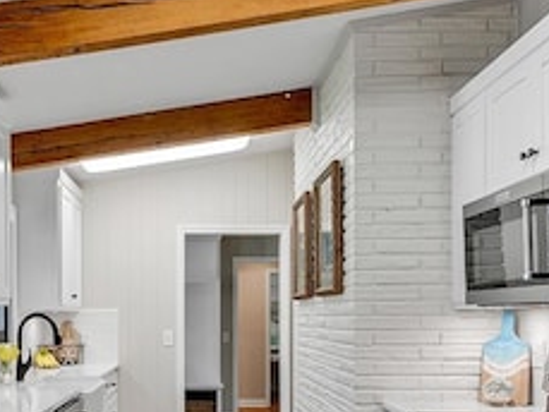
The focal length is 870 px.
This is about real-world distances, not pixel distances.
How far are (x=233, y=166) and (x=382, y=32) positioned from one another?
2.83m

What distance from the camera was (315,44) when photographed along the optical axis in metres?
4.41

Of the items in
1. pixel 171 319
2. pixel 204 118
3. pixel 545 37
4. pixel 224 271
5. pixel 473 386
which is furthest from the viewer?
pixel 224 271

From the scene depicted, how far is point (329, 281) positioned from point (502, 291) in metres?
1.46

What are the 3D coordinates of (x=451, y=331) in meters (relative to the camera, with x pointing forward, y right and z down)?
(3.98, 0.77, 0.57)

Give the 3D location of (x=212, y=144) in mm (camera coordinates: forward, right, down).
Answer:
(6113, -444, -409)

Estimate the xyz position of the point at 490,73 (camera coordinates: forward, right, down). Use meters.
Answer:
(3.56, 0.80, -0.49)

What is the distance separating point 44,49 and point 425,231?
1.86 metres

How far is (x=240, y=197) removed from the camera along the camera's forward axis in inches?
267

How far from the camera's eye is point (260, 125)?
209 inches

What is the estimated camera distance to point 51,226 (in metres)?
5.58

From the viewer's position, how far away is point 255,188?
6.81 metres

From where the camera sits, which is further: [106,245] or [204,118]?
[106,245]

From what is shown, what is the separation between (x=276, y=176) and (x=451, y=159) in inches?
114

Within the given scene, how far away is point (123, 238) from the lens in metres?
6.69

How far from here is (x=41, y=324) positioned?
246 inches

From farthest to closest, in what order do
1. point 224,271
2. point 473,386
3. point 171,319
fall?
1. point 224,271
2. point 171,319
3. point 473,386

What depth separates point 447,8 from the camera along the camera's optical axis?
13.5ft

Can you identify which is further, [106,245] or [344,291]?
[106,245]

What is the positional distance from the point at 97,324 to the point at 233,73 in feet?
8.93

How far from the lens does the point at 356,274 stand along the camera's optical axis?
399 cm

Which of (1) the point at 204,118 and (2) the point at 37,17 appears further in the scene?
(1) the point at 204,118

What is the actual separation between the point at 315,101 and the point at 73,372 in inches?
90.2
